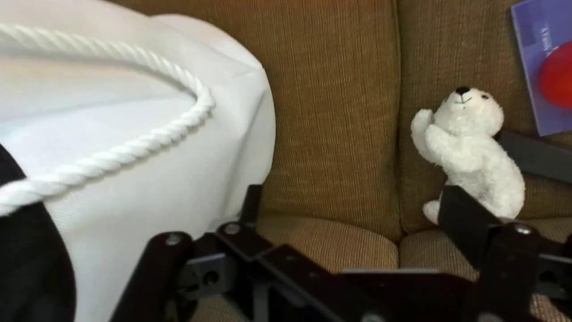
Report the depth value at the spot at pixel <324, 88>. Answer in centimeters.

47.1

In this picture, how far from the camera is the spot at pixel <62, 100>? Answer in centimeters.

25.0

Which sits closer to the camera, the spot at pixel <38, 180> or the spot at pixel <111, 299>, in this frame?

spot at pixel <38, 180>

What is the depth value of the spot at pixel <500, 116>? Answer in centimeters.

37.1

